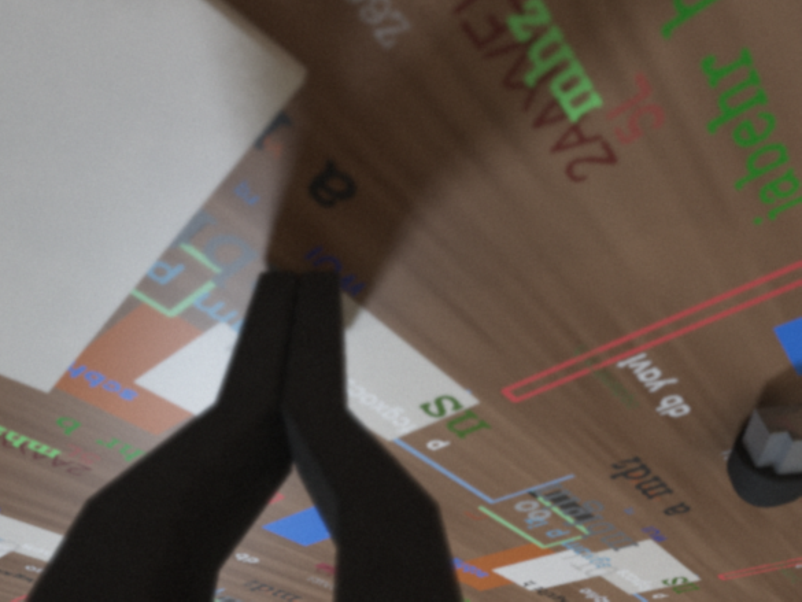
What distance is the plug from the robot's fingertips, in mm? Approximately 111 millimetres.
how far in front of the tool tip is the spot at pixel (255, 593), along the approach
I need it in mm. Approximately 5 millimetres.
find the forward offset of the spot at pixel (703, 567) from the fingertips along the tool axis
I need it in mm. Approximately 6 millimetres.
what depth is the spot at pixel (546, 556) at
I need it in mm. Approximately 193 millimetres.
